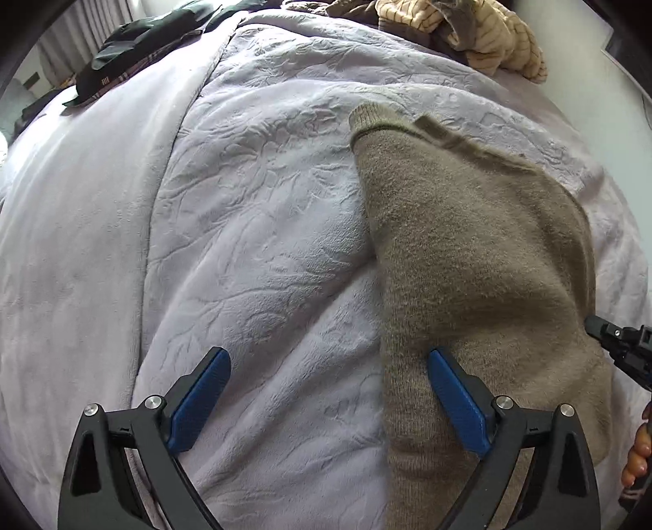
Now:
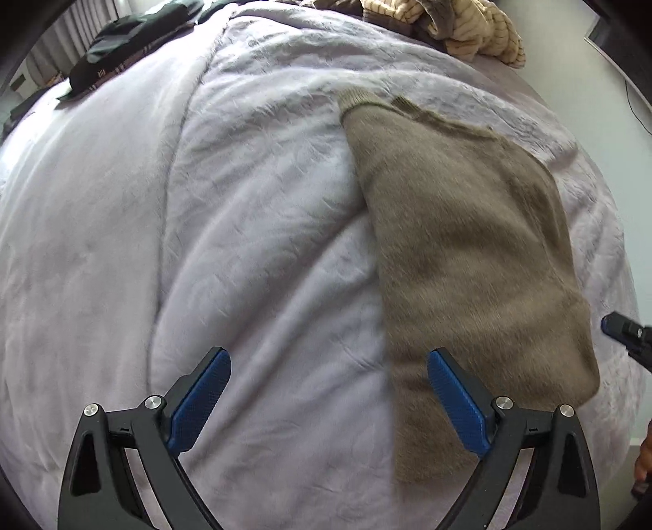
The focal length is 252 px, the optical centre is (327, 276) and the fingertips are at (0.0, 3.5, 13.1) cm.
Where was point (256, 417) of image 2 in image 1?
[239, 483]
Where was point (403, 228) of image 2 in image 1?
[417, 282]
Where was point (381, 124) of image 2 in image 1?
[400, 151]
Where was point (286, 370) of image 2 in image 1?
[273, 442]
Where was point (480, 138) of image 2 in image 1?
[517, 171]
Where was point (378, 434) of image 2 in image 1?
[370, 506]
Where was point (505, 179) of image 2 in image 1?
[542, 226]
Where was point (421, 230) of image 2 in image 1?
[438, 286]
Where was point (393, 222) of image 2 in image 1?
[406, 275]
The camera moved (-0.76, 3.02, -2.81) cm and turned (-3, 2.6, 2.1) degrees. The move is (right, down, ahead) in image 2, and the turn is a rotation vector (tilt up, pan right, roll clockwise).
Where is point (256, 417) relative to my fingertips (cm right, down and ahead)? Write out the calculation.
Same point in image 1: (239, 483)
Lens distortion: too large to triangulate
Estimated depth ≈ 13.8 cm
Right of the camera ≈ -4.6 cm
Down from the camera ≈ 9.0 cm
From the fingertips = (right, down, depth) − fingertips = (-4.6, 9.0, 13.8) − (0.0, 3.5, 13.1) = (-4.6, 5.5, 0.7) cm
Between the fingers? no
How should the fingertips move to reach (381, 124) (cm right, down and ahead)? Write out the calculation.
Same point in image 1: (400, 151)
Lens distortion: too large to triangulate
Estimated depth ≈ 18.1 cm
Right of the camera ≈ 4.5 cm
Down from the camera ≈ -12.8 cm
From the fingertips = (right, down, depth) − fingertips = (4.5, -12.8, 18.1) − (0.0, 3.5, 13.1) = (4.5, -16.3, 5.0) cm
Between the fingers? no
